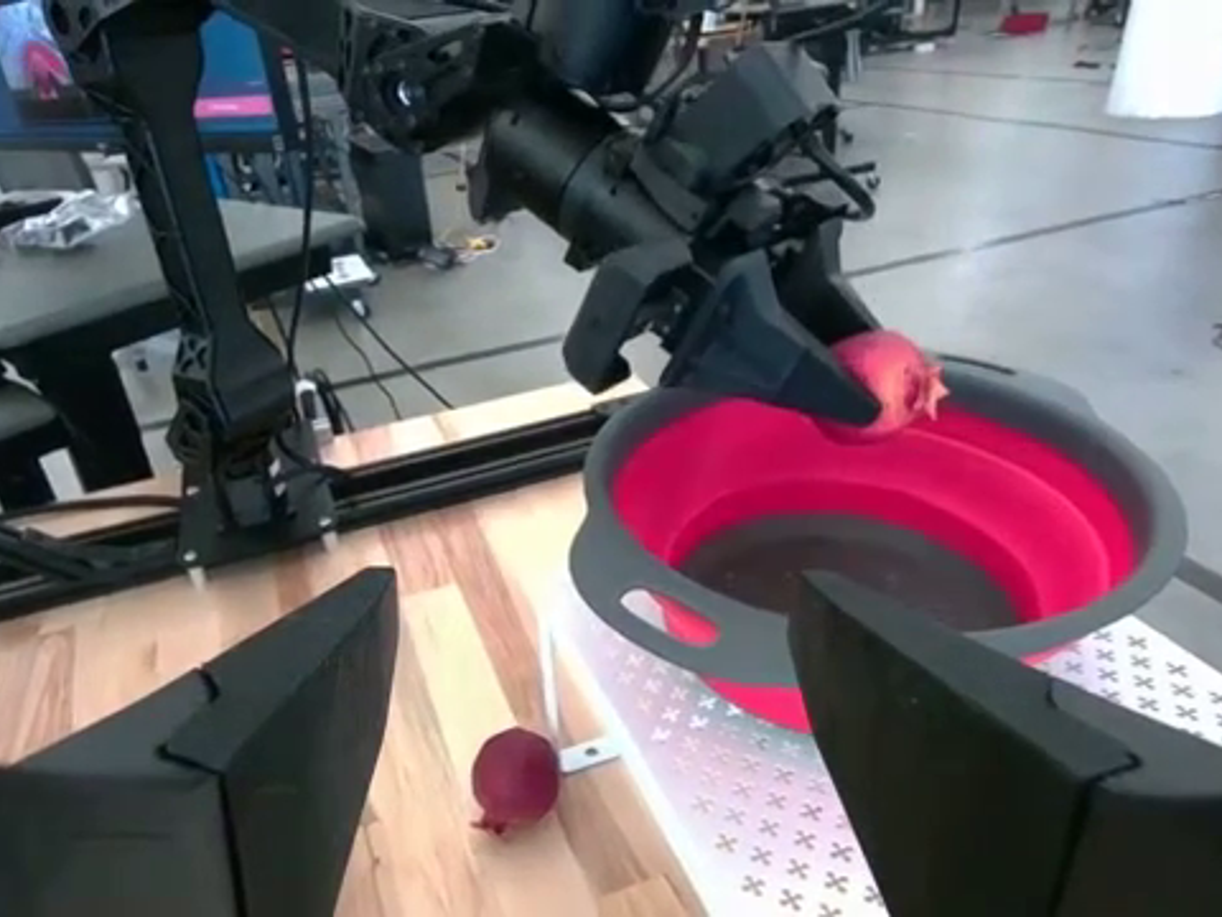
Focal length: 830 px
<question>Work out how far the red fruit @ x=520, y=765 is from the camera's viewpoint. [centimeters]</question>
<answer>Estimated at 42.5 cm.</answer>
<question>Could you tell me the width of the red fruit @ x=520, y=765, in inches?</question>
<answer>Just about 1.8 in.</answer>
